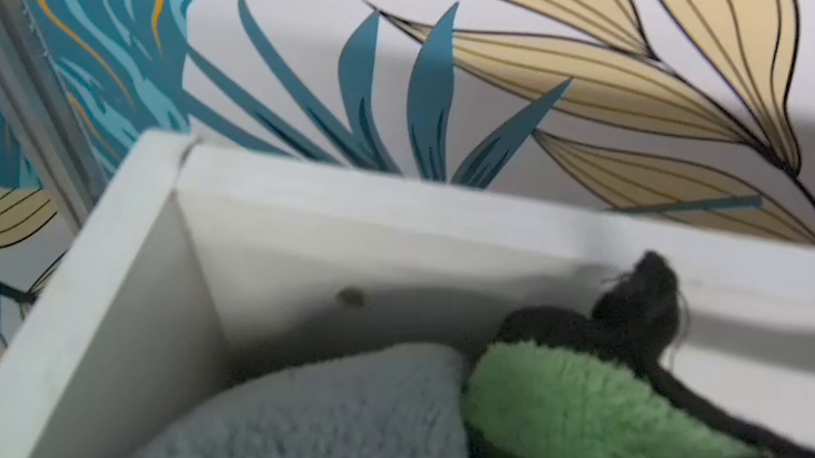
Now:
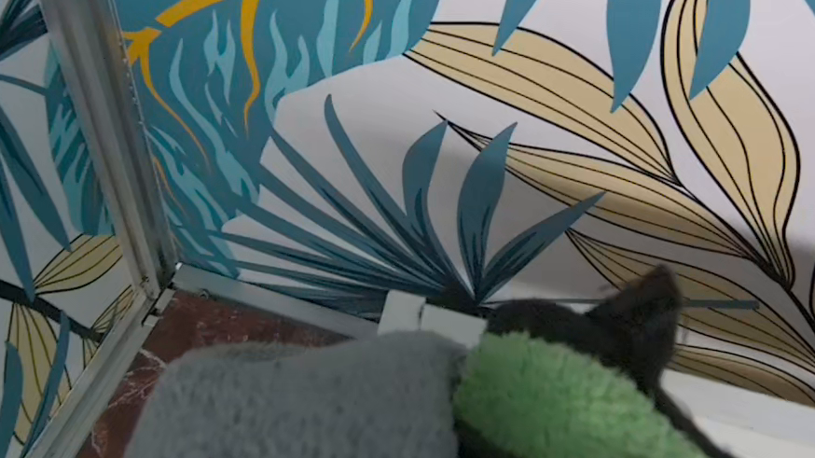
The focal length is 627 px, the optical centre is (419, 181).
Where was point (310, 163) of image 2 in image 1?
[236, 82]
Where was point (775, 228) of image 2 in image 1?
[774, 101]
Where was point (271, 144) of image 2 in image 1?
[190, 63]
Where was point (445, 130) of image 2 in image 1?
[377, 21]
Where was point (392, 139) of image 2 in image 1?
[320, 41]
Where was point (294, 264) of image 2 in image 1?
hidden
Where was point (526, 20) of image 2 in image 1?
out of view
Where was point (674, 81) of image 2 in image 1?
out of view
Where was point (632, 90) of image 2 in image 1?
out of view
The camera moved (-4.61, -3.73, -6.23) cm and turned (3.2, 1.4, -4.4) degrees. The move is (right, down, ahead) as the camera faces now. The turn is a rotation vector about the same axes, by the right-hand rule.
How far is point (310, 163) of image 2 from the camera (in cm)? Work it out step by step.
Match in image 1: (236, 82)
Lens distortion: small
Without the rotation = (236, 82) rotated by (-3.2, -1.4, 4.4) degrees = (228, 103)
Shift in x = 228 − 310 = -82 px
Pixels from centre = 228 − 419 = -191 px
Depth = (focal length × move right − pixels from centre × move ahead) / shift = (627 × (-4.61) − (-191) × (-6.23)) / (-82) = (-2890.47 − 1189.93) / (-82) = -4080.4 / (-82) = 49.8 cm
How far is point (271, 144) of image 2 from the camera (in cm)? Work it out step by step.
Match in image 1: (190, 63)
Lens distortion: small
Without the rotation = (190, 63) rotated by (-3.2, -1.4, 4.4) degrees = (183, 80)
Shift in x = 183 − 271 = -88 px
Pixels from centre = 183 − 419 = -236 px
Depth = (focal length × move right − pixels from centre × move ahead) / shift = (627 × (-4.61) − (-236) × (-6.23)) / (-88) = (-2890.47 − 1470.28) / (-88) = -4360.75 / (-88) = 49.6 cm
